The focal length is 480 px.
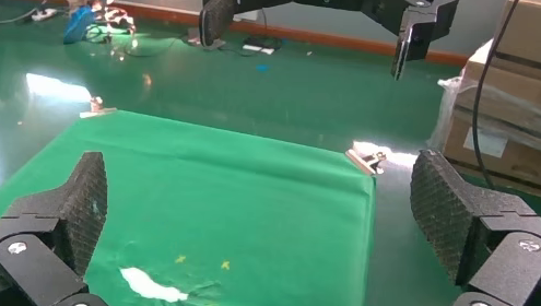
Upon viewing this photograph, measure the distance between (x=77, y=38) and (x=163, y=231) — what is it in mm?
2989

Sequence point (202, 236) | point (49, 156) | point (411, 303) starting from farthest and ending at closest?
point (411, 303) > point (49, 156) > point (202, 236)

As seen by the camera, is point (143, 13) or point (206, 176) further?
point (143, 13)

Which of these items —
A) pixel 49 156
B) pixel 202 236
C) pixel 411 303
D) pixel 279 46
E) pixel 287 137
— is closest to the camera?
pixel 202 236

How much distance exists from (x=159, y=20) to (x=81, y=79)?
1.085 meters

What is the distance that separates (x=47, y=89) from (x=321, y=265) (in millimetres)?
2500

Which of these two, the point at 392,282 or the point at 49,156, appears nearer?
the point at 49,156

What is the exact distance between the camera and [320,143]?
2.419 meters

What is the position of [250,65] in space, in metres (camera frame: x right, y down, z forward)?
(-0.135, -0.577, 3.103)

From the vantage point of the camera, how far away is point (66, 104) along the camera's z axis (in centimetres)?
257.1

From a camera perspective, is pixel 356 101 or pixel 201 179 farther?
pixel 356 101

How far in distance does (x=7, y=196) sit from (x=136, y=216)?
8.54 inches

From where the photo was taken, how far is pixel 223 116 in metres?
2.576

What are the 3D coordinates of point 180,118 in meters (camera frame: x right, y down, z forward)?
(-0.486, -0.186, 2.526)

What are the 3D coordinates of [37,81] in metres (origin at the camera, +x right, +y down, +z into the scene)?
(-1.417, -0.435, 2.765)

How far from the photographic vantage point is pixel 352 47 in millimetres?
3465

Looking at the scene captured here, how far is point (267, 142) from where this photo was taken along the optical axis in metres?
0.925

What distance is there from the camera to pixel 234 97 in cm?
274.5

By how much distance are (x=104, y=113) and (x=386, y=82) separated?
2350mm

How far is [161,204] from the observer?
2.473 ft

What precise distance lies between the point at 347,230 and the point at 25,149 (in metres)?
1.961

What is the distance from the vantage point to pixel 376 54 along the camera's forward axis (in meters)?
3.405

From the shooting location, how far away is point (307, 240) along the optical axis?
2.356 feet
